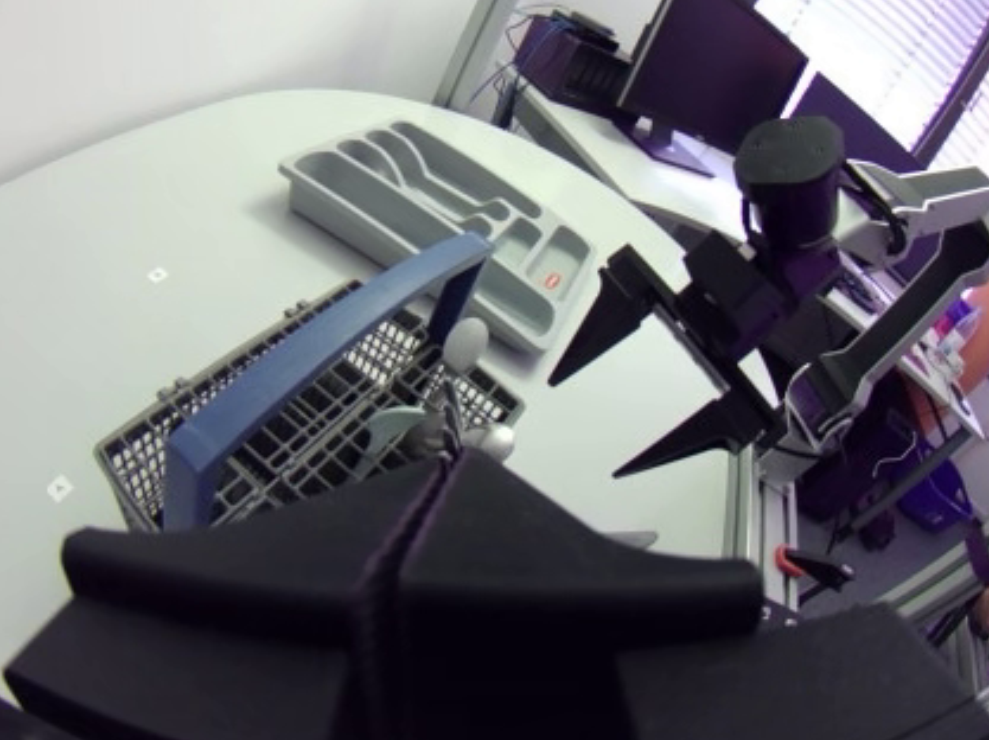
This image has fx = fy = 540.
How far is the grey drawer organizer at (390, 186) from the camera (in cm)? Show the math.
Real size ≈ 36.7 cm
Opposite edges: (318, 144), (570, 300)
Apparent size = √((570 - 318)² + (300 - 144)²) = 296 px
Distance = focal length × real size / apparent size = 540 × 36.7 / 296 = 67.0 cm
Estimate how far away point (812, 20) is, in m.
1.828
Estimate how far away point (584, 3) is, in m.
1.937
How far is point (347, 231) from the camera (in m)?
0.568
